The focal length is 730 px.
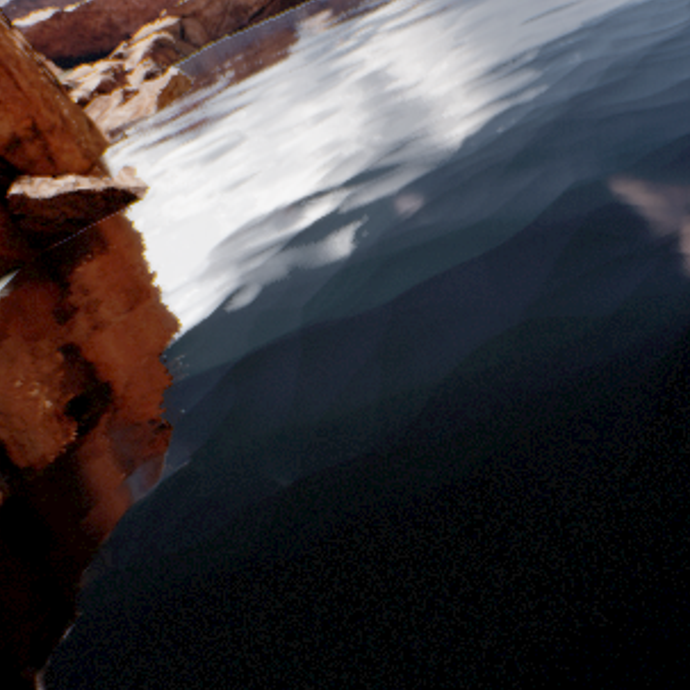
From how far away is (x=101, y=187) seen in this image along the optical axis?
35504 millimetres

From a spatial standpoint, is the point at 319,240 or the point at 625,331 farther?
the point at 319,240

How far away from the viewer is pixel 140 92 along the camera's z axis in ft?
222

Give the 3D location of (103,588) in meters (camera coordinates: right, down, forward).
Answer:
(-3.75, 3.86, 11.89)

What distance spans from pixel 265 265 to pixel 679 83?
1326cm

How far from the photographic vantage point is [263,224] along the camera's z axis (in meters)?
25.0

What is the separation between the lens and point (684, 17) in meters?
26.2

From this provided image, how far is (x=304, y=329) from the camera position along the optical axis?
17.0 m

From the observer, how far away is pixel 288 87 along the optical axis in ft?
157

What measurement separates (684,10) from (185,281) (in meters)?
21.2

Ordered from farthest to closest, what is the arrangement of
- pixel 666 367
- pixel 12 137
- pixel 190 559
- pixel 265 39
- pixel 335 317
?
pixel 265 39 > pixel 12 137 > pixel 335 317 > pixel 190 559 > pixel 666 367

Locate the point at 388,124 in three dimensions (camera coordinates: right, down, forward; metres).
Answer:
(1.87, -8.97, 29.94)

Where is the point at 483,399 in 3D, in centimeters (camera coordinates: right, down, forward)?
(233, 92, 1189)

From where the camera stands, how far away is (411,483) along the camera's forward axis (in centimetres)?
1088

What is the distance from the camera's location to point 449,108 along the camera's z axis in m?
28.3

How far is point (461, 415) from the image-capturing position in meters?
11.8

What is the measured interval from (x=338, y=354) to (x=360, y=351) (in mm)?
562

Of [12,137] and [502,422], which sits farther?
[12,137]

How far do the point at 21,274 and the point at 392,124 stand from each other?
1681cm

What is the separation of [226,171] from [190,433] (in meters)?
21.4

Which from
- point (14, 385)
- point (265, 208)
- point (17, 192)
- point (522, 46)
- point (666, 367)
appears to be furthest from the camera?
point (17, 192)

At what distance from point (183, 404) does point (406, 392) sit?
220 inches

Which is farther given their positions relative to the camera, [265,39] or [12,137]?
[265,39]
